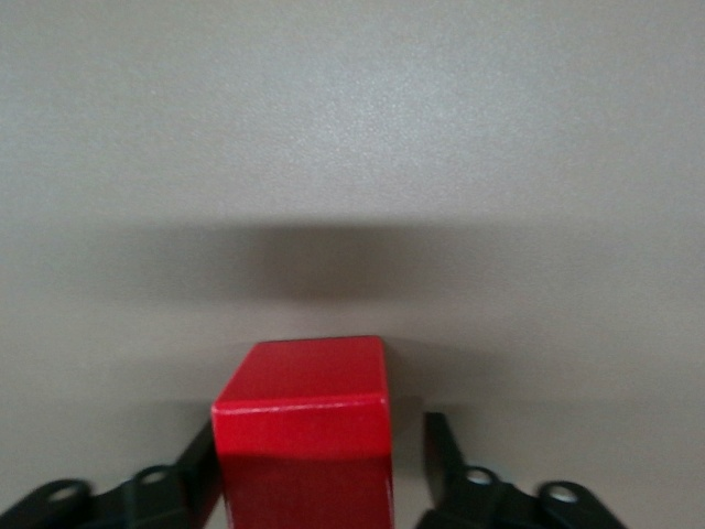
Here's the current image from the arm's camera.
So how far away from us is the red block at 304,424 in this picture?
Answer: approximately 4.4 in
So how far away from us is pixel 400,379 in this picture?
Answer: approximately 6.4 in
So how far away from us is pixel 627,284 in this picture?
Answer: approximately 6.1 in
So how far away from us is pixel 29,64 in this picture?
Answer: approximately 5.6 in
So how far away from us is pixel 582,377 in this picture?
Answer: approximately 6.4 in
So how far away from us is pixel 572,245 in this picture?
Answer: approximately 6.0 in
